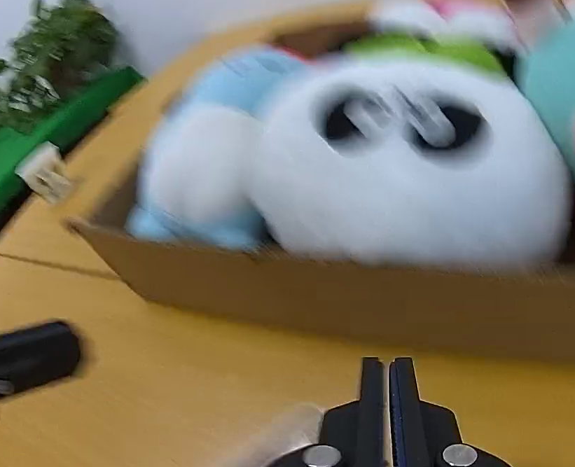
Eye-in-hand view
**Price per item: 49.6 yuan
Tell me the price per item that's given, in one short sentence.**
The price per item is 49.6 yuan.

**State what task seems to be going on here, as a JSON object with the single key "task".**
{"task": "picking up plush toys from a box with a gripper"}

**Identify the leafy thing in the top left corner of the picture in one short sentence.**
It is a green plant.

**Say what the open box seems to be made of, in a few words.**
Brown cardboard

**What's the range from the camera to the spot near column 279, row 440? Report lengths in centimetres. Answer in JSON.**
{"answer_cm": 20.9}

